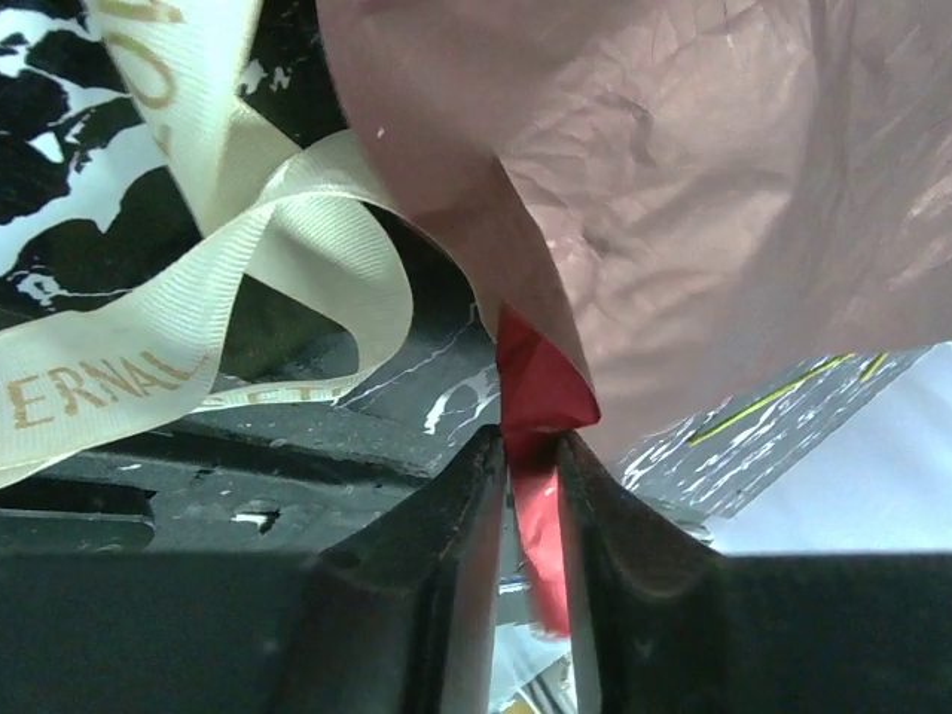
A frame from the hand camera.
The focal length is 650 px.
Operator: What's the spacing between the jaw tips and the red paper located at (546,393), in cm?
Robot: 1.5cm
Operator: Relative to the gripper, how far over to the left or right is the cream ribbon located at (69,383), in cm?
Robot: 8.1cm to the left
